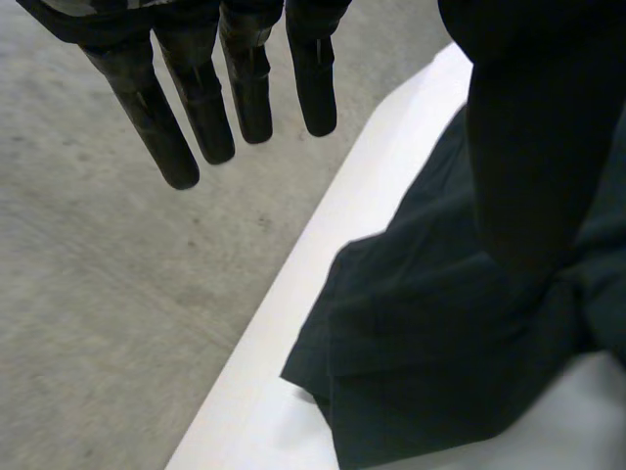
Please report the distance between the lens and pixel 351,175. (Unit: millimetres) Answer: I'd estimate 712 millimetres.
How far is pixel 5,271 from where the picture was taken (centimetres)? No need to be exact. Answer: Maybe 49 centimetres.
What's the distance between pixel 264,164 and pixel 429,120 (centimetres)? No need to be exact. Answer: My estimate is 31 centimetres.
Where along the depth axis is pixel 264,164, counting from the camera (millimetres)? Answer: About 721 millimetres from the camera.
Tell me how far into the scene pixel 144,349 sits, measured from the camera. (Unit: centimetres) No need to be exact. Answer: 55 centimetres.
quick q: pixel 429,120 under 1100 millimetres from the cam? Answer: Yes
